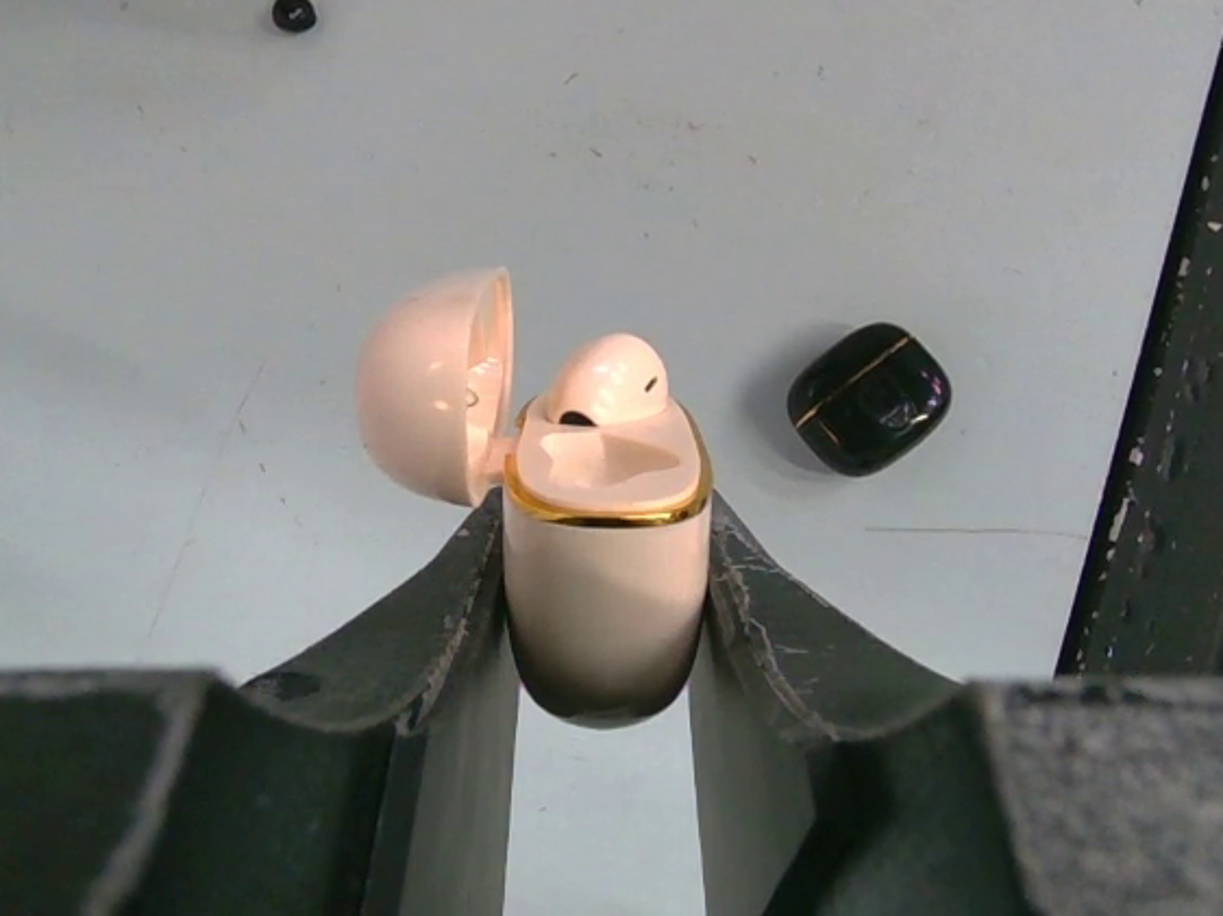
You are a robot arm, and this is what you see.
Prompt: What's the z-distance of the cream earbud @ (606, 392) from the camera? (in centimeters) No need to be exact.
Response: 12 centimeters or so.

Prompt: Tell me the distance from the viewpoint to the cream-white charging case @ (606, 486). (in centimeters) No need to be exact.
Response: The cream-white charging case @ (606, 486) sits about 10 centimeters away.

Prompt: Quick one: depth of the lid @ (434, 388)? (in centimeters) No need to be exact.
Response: Estimated at 9 centimeters.

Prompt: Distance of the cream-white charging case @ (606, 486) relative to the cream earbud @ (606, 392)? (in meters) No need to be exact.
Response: approx 0.02 meters

